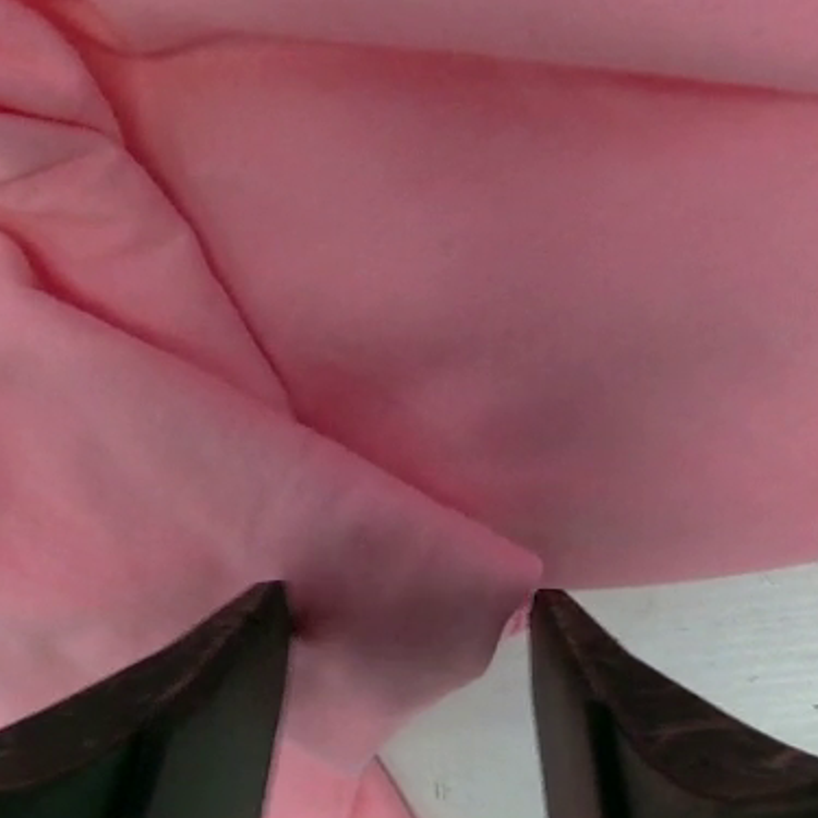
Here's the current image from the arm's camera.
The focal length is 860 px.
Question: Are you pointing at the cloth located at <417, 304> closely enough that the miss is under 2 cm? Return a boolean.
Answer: False

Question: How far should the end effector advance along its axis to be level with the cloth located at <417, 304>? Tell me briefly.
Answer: The cloth located at <417, 304> is 3.7 cm ahead.

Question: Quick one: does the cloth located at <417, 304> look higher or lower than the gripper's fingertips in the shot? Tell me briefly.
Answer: In the shot, the cloth located at <417, 304> appears higher than the gripper's fingertips.

